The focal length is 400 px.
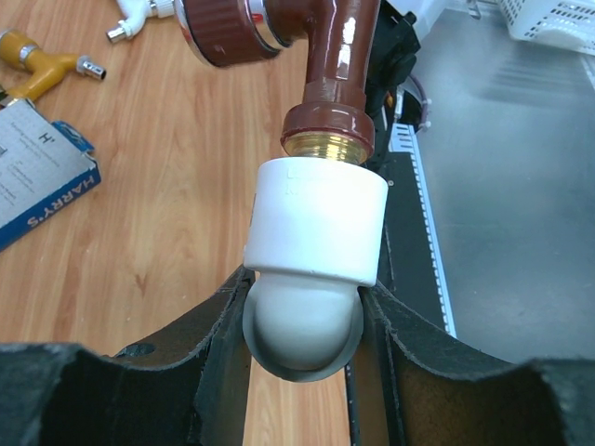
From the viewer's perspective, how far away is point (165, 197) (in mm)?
443

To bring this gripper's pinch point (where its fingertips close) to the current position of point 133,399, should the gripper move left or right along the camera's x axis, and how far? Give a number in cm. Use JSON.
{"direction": "left", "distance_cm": 2.1}

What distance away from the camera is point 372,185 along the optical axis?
0.10 meters

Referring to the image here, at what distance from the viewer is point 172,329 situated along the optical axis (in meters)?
0.09

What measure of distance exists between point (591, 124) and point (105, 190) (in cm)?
74.3

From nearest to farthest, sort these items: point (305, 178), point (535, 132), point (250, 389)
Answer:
point (305, 178) → point (250, 389) → point (535, 132)

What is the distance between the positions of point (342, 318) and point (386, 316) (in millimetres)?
11

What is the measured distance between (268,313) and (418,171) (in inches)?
18.40

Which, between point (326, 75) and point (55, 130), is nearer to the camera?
point (326, 75)

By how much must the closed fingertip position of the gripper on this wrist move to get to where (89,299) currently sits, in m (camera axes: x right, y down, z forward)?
(-0.199, 0.054, 0.233)

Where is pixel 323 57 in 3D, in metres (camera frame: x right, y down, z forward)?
(0.008, -0.048, 0.115)

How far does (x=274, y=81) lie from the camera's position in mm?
552

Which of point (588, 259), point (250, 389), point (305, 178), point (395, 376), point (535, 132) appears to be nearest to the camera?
point (395, 376)

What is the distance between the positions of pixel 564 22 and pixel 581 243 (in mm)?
397

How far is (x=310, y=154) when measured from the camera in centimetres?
10.5

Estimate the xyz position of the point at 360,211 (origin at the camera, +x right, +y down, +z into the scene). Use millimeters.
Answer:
(16, -3, 100)

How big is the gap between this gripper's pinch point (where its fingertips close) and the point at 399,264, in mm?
333

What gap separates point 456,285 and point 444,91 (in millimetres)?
315

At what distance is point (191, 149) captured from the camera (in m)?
0.48

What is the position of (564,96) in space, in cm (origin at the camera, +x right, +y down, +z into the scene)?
(45.9, -21.8, 67.3)

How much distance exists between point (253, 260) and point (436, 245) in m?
0.42

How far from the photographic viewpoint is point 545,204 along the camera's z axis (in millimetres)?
553

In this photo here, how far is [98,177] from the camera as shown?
1.390 ft

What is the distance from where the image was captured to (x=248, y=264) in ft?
0.34

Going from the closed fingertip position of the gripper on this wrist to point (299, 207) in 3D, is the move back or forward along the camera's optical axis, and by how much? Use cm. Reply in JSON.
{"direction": "back", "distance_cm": 5.2}

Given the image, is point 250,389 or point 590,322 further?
point 590,322
